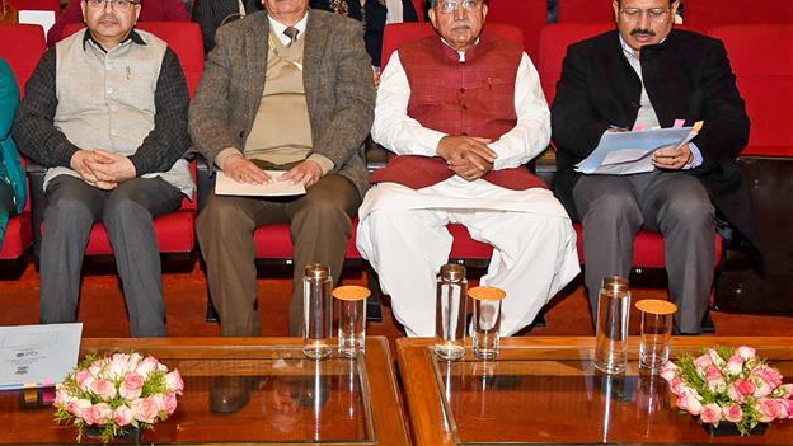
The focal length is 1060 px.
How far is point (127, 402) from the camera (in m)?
1.847
